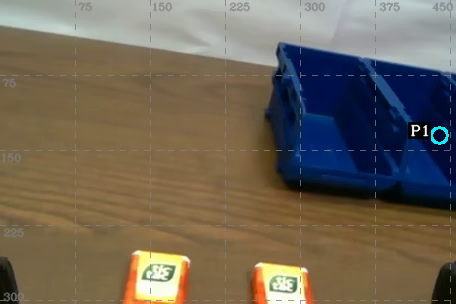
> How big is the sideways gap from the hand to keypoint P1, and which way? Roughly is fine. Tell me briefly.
Taken left-right from the claw, keypoint P1 is located 0.22 meters to the right.
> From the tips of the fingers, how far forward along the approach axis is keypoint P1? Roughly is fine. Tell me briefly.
The remaining forward travel before the fingers are even with keypoint P1 is 0.36 meters.
